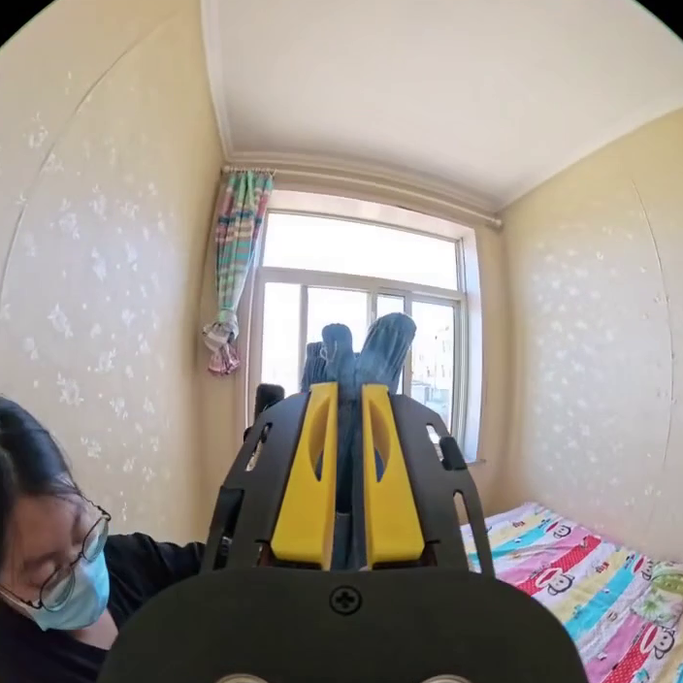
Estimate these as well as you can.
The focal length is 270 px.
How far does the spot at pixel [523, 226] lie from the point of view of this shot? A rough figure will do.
5 ft

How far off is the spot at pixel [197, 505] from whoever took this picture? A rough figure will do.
4 ft

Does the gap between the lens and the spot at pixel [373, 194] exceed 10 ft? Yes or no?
No

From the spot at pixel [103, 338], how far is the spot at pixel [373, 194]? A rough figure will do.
5 ft

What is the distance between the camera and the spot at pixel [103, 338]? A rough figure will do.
2 ft

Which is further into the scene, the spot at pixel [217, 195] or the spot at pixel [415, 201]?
The spot at pixel [415, 201]

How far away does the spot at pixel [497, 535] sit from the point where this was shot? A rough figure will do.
3 ft

